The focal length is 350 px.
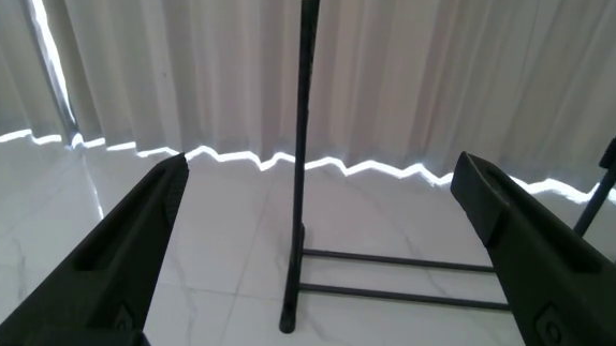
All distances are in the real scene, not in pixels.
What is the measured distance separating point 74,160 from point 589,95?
1994 mm

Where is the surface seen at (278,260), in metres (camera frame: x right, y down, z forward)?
(-0.092, 0.274, 1.084)

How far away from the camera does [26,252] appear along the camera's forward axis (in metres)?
0.995

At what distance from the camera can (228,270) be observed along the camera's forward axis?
3.386 ft

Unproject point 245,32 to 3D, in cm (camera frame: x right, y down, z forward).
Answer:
(-22.1, -49.6, 122.3)

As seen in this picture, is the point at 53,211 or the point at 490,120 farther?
the point at 490,120

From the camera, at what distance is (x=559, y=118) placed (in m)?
1.353

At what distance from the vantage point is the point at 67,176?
1305 mm

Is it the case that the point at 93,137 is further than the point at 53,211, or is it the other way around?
the point at 93,137

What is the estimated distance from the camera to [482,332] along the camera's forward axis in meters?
0.927

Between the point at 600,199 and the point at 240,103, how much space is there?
1.149 meters

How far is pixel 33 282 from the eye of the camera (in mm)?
918

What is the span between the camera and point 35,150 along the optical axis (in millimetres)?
1421

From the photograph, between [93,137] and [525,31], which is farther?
[93,137]

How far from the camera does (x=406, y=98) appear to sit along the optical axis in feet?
4.348

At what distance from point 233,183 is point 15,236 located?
72.4 cm

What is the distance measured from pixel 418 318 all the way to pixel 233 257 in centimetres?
55.8

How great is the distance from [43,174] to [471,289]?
5.149 ft

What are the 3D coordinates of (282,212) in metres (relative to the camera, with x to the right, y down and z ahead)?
(-0.093, 0.146, 1.283)

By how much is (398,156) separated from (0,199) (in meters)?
1.506

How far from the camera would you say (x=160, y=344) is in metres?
0.818
